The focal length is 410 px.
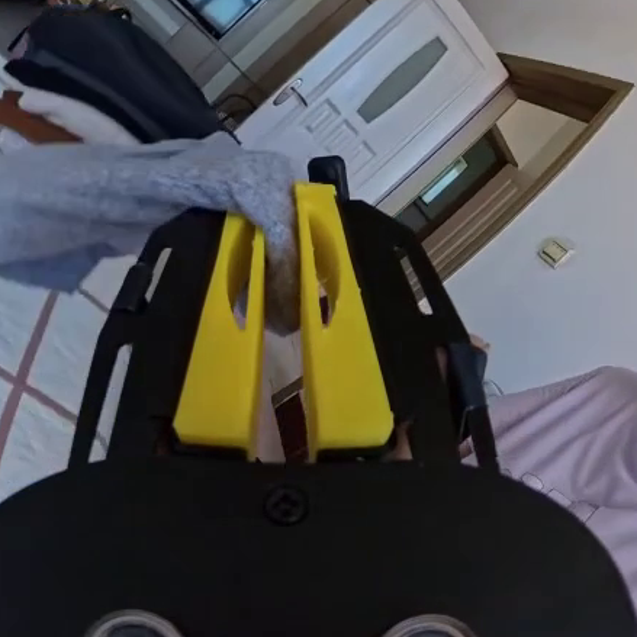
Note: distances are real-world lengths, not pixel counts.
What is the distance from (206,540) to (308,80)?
2.310 m

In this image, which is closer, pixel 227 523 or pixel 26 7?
pixel 227 523

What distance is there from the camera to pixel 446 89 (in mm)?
2099

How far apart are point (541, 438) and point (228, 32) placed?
3754 millimetres

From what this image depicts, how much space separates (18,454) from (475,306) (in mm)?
1556

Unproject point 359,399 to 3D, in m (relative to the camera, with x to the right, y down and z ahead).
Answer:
(0.007, 0.015, 0.076)

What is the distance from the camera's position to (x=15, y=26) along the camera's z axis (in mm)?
1501

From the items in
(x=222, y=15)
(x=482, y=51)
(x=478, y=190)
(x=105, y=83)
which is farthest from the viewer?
(x=478, y=190)

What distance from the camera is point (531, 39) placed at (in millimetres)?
1947

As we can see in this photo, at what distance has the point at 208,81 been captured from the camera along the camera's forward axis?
310.5 cm

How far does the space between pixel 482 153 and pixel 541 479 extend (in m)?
3.736

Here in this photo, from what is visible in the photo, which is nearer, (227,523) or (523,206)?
(227,523)

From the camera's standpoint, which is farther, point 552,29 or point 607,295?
point 552,29

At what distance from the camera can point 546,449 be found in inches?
18.66

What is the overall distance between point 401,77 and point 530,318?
152.1 centimetres

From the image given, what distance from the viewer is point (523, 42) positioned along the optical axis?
6.554 feet

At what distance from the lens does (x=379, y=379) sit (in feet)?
0.257

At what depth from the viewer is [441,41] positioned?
190.5 centimetres

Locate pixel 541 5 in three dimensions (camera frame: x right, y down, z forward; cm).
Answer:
(163.0, -195.3, 197.6)

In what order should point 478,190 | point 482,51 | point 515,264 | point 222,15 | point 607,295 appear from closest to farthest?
1. point 607,295
2. point 515,264
3. point 482,51
4. point 222,15
5. point 478,190

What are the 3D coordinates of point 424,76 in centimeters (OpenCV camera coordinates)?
(65.9, -135.2, 203.3)

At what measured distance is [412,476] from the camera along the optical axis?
60mm

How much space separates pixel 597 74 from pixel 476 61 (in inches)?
30.16
